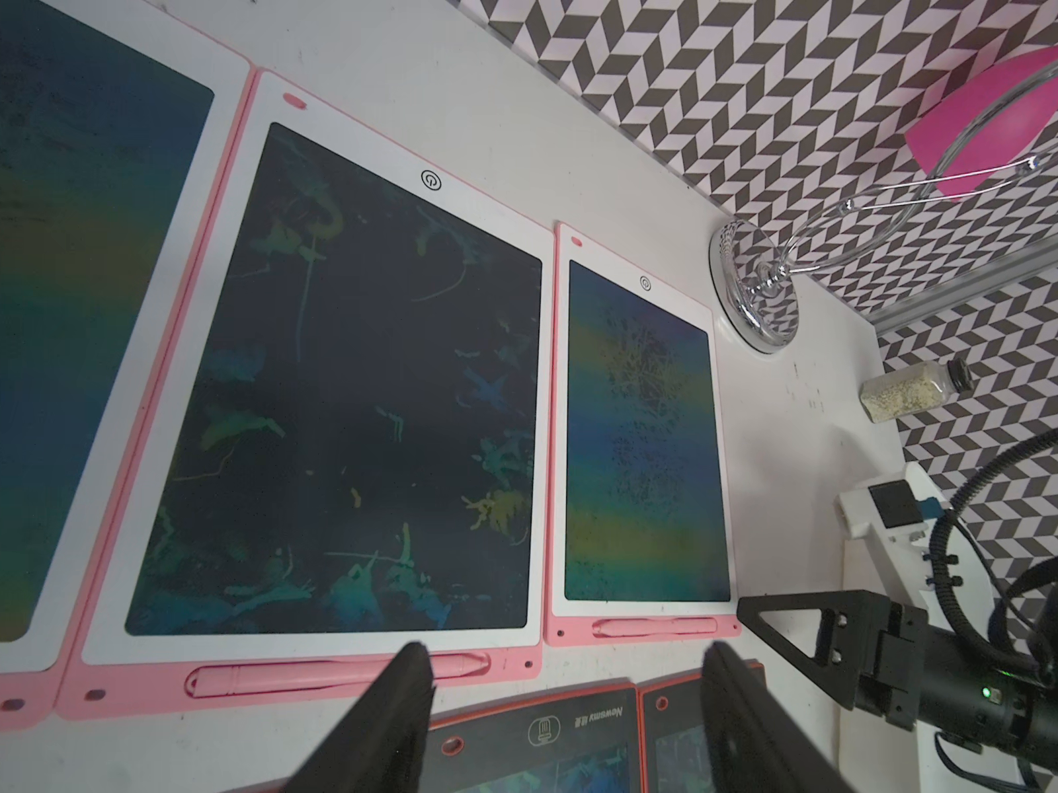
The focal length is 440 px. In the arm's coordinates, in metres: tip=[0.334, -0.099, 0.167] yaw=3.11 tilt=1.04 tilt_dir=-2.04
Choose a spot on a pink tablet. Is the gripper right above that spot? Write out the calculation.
Pink tablet: at (639, 516)
Spot straight below the gripper: (355, 651)
Error right in the picture ≈ 0.186 m
Error up in the picture ≈ 0.081 m
Picture right, in the arm's axes = (cos(yaw), sin(yaw)) = (cos(3.11), sin(3.11)) = (-1.000, 0.032)
Picture up, in the arm's axes = (-sin(yaw), cos(yaw)) = (-0.032, -1.000)
Move = error right × picture right + error up × picture up = 0.186 × (-1.000, 0.032) + 0.081 × (-0.032, -1.000) = (-0.189, -0.075) m
Goal = tip + move = (0.334, -0.099) + (-0.189, -0.075) = (0.145, -0.174) m
Distance to move = √((-0.189)² + (-0.075)²) = 0.203 m
Lined up (within 0.02 m)? 0.203 ≥ 0.02, so no
